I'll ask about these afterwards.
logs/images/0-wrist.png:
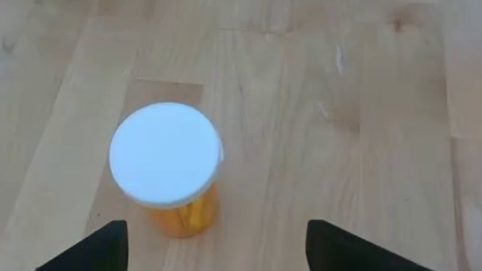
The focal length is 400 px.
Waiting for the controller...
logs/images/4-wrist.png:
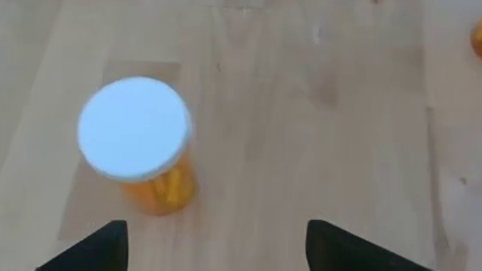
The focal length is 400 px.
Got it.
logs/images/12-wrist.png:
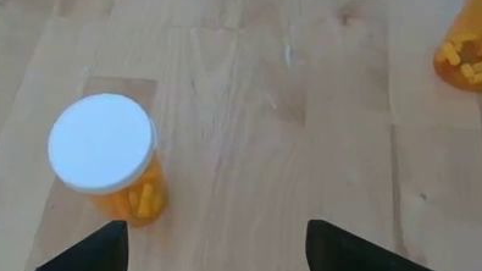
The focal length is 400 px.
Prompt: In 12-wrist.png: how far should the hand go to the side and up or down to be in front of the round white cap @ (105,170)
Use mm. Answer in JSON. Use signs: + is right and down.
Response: {"right_mm": -41, "down_mm": -2}

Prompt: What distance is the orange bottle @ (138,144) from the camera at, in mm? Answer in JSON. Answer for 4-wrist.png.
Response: {"value_mm": 152}

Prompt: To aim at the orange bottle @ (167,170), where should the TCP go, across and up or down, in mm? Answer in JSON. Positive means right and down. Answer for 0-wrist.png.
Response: {"right_mm": -17, "down_mm": -3}

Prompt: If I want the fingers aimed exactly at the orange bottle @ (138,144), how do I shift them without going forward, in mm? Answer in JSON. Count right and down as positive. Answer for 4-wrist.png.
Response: {"right_mm": -28, "down_mm": -13}

